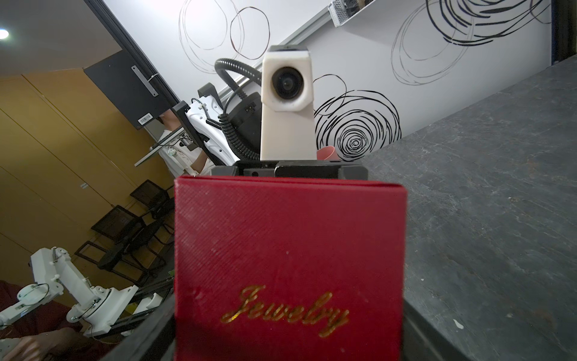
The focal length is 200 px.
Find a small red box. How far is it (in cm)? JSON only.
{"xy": [289, 251], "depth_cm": 6.7}
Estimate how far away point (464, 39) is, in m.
0.55
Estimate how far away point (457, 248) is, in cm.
32.3
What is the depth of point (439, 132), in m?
0.54
